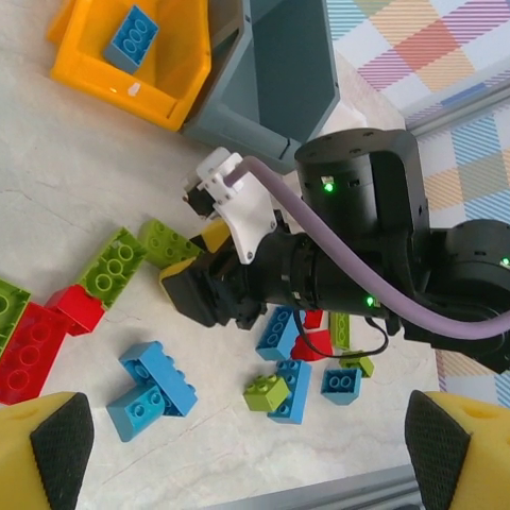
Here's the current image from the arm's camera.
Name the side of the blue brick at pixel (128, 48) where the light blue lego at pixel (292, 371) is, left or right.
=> right
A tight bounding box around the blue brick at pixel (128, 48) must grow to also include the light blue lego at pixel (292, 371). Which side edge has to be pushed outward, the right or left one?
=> right
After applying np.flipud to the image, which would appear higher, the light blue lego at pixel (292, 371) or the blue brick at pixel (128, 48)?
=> the light blue lego
